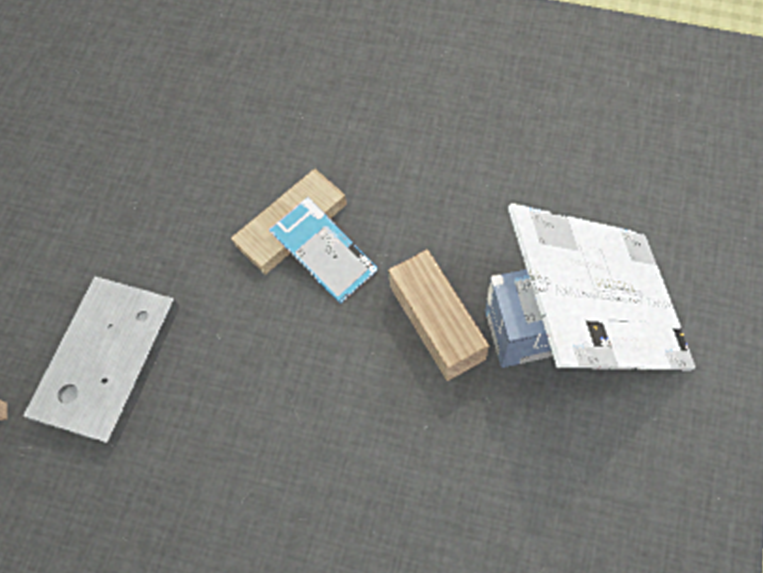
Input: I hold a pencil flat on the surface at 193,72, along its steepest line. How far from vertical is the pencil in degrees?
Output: 90 deg.
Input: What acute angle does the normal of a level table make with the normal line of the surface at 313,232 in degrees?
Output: 13 deg.
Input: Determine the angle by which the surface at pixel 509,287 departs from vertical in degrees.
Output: 90 deg.
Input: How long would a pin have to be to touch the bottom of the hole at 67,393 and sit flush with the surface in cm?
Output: 0.7 centimeters.
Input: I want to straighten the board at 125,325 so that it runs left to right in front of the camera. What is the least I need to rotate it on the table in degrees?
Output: 72 deg.
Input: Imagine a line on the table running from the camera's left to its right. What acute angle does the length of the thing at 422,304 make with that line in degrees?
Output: 62 deg.
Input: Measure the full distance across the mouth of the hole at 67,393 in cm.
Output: 1.6 centimeters.
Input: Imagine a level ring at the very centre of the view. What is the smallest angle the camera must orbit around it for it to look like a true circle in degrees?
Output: 25 deg.
